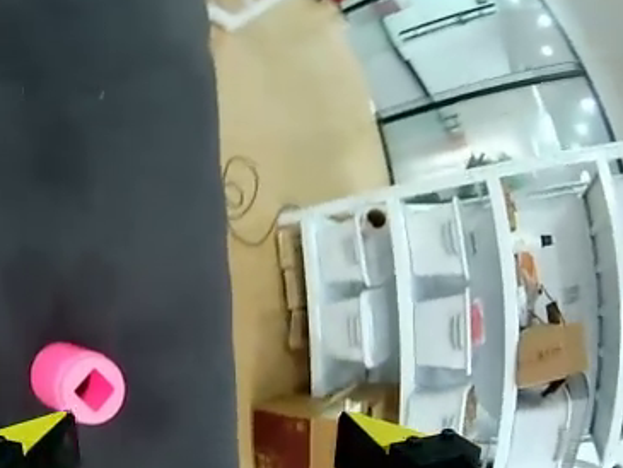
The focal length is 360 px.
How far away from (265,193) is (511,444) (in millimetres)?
1465

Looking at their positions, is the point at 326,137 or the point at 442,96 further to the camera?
the point at 442,96

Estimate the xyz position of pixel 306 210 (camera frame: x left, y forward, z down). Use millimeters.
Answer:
(21, 1619, -103)

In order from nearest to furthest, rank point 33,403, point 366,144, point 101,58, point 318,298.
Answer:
point 33,403 → point 101,58 → point 318,298 → point 366,144

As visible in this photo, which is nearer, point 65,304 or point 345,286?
point 65,304

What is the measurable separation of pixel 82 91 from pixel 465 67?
3.552 m

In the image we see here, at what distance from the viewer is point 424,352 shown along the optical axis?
4.320ft

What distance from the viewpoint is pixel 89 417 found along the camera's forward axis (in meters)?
0.131

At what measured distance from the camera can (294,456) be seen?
3.839 ft

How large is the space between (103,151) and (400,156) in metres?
3.166

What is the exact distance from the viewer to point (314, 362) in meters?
1.457

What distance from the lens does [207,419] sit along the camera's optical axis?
0.246m

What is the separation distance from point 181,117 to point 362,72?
316.1 cm

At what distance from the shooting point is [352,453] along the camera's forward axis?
91 mm

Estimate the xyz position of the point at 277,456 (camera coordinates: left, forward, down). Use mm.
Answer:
(94, 1206, 854)

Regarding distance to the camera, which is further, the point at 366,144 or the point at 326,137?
the point at 366,144

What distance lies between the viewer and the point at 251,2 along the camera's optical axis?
5.665 ft

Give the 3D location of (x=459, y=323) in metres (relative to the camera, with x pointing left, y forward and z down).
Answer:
(-0.572, 1.251, 0.305)

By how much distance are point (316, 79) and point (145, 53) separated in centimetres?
216.9

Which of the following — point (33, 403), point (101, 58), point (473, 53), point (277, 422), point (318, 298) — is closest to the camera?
point (33, 403)

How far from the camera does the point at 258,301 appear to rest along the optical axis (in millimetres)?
1415

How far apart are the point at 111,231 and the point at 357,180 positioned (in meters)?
2.246

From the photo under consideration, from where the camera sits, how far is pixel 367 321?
4.794ft
